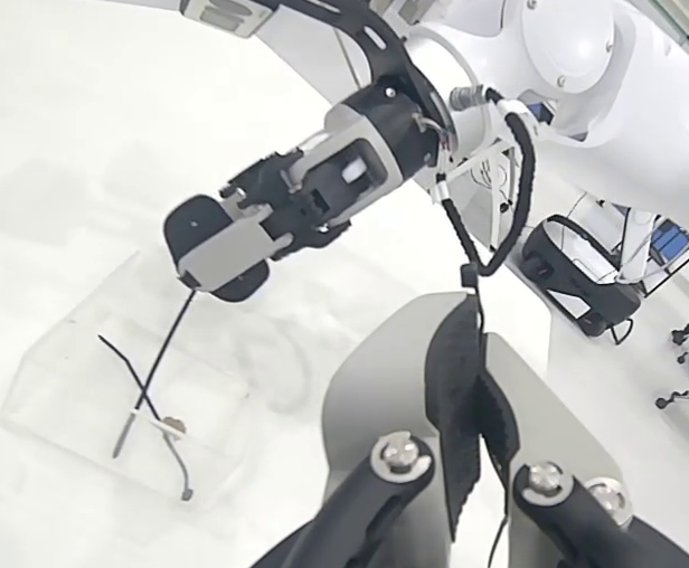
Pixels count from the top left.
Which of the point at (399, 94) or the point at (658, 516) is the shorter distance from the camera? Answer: point at (399, 94)
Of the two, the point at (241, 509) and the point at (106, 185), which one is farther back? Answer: point at (106, 185)
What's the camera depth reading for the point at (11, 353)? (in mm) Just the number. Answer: 273
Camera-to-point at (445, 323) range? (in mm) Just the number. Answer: 106
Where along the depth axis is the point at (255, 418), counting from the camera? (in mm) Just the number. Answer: 318
